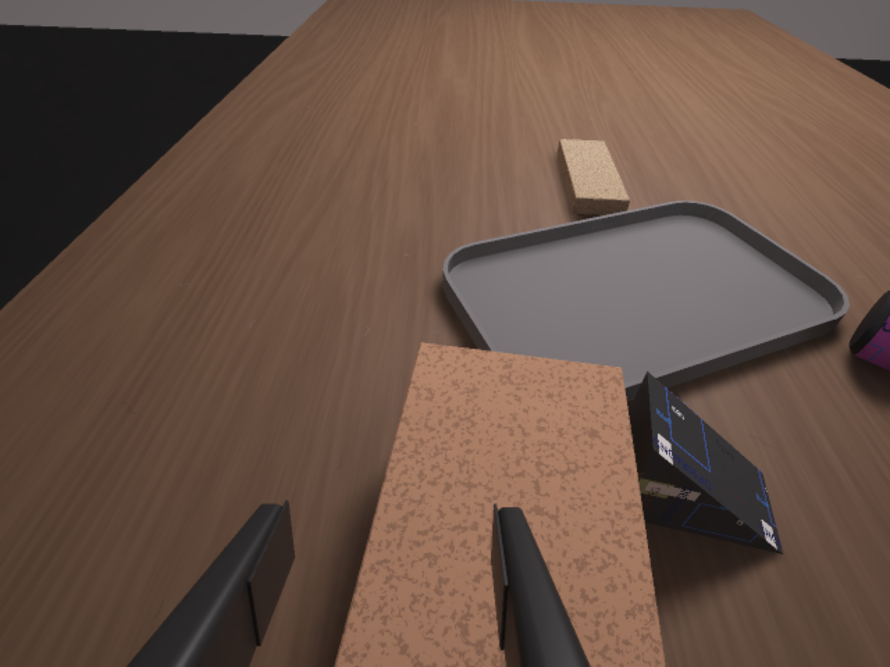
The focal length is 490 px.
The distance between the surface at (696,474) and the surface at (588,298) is 18 centimeters.
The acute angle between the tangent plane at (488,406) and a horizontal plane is 0°.
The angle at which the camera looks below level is 44°.
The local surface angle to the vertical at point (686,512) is 0°.
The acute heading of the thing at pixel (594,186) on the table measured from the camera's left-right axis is 87°.
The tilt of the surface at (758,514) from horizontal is 38°.
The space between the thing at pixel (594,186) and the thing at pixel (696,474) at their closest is 27 centimeters.
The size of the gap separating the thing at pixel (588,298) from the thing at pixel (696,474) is 2 centimeters.
